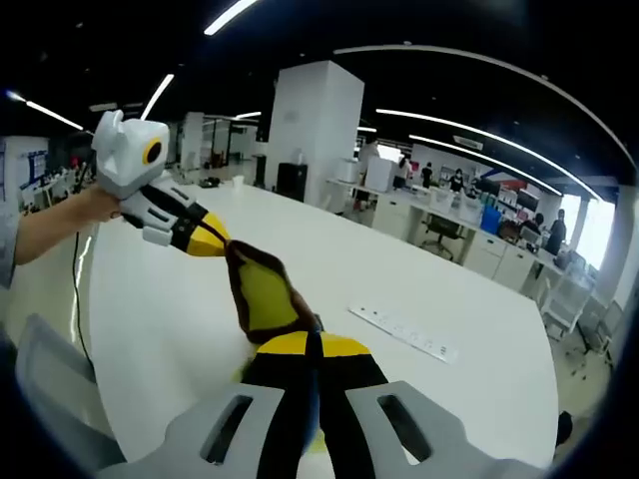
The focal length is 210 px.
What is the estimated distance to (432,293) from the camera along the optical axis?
1.931ft

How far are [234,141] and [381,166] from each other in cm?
522.1

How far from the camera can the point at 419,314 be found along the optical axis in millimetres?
495

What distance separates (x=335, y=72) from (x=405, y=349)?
10.912 ft

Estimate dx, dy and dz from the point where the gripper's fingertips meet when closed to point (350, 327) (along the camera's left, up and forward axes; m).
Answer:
(-0.068, -0.139, 0.310)

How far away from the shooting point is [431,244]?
2830 mm

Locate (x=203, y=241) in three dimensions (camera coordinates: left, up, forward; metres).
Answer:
(0.111, -0.001, 0.189)

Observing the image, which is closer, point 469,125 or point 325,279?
point 325,279

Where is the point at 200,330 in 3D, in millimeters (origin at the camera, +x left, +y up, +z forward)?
(233, -183, 355)

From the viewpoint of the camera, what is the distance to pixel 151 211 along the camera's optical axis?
6.37 inches

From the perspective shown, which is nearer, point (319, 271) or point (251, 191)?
point (319, 271)

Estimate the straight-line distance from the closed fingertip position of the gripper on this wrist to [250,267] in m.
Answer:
0.091

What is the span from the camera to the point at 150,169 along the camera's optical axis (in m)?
0.153

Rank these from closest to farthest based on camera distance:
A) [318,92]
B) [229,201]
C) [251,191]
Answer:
[229,201] < [251,191] < [318,92]

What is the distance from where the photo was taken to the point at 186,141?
4.982 meters

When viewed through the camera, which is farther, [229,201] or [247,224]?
[229,201]

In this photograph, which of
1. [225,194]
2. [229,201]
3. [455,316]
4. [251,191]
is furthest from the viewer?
[251,191]

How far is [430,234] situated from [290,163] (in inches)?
93.05

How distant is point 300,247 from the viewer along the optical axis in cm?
76.4

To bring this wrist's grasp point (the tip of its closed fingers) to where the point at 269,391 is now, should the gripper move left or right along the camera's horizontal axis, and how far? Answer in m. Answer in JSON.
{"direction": "left", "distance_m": 0.027}

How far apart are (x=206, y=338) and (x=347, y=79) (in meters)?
3.584

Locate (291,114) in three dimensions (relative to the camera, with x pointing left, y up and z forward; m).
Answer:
(0.372, 1.930, 2.808)

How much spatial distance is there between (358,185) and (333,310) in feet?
7.276

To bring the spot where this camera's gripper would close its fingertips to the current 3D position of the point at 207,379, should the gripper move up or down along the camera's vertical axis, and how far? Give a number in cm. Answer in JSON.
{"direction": "down", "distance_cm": 17.7}

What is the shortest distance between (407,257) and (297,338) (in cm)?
81.5

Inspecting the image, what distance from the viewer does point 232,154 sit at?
5767 millimetres

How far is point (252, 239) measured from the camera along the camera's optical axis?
0.767 metres
